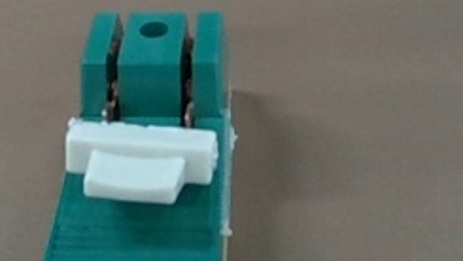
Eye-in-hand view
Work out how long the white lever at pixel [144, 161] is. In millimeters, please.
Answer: 37 millimeters
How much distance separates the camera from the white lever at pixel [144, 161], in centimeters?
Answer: 18.0 centimeters
